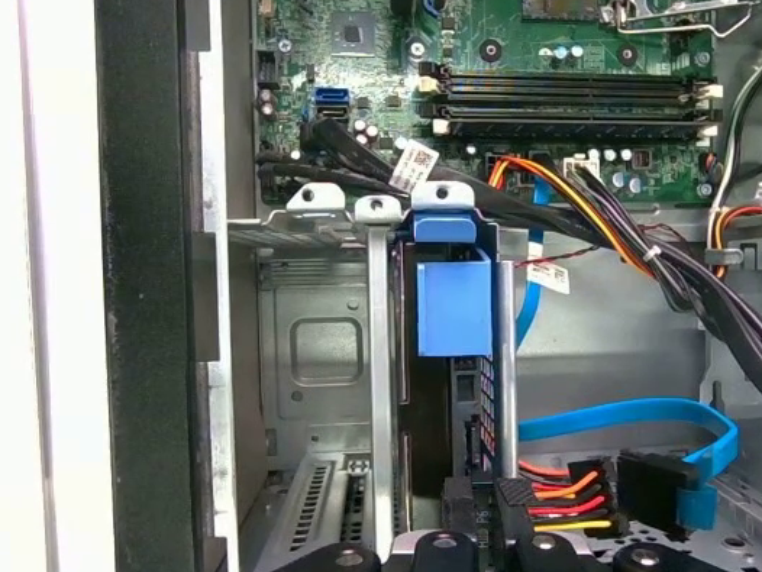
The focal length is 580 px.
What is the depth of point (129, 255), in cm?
13.4
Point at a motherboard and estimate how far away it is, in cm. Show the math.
Location: (468, 44)
Endpoints: (255, 67), (712, 67)
Apparent size = 712 − 255 = 457 px
Real size ≈ 24.4 cm
Depth = focal length × real size ÷ apparent size = 580 × 24.4 ÷ 457 = 31.0 cm
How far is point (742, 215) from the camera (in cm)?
29.5
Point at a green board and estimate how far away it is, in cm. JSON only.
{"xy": [484, 9], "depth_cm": 30.2}
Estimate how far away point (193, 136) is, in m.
0.14
